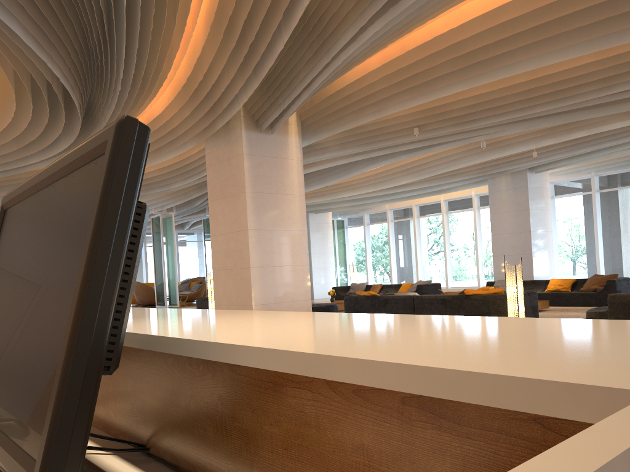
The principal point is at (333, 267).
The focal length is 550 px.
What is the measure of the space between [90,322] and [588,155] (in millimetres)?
14686

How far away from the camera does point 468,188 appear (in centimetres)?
1771

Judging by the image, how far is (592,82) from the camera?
8137 mm

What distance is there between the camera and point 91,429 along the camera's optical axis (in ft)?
3.33

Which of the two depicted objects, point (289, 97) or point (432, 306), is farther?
point (432, 306)

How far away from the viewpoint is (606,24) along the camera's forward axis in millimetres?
6104

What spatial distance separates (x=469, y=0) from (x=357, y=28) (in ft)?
4.95

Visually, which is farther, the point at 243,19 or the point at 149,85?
the point at 149,85

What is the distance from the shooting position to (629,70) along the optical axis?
25.0 ft

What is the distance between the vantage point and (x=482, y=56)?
6.90 metres

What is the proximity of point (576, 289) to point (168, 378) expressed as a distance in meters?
13.0

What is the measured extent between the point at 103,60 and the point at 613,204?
1449cm

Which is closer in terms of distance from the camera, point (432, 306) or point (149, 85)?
point (149, 85)

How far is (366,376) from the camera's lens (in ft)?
1.33

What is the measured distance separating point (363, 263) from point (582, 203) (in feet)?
31.9

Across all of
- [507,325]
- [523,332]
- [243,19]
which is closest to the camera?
[523,332]

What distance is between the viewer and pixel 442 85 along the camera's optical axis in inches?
298

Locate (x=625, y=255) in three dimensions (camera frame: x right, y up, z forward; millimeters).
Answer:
(8436, 333, 15791)

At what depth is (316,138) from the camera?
9978 millimetres

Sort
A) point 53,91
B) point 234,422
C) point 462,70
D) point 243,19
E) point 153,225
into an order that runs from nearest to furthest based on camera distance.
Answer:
point 234,422
point 243,19
point 462,70
point 53,91
point 153,225

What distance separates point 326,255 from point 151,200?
7.66 m

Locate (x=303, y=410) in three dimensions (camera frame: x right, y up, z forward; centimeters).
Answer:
(-3, -14, 55)

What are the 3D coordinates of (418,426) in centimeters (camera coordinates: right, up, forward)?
(7, -13, 44)
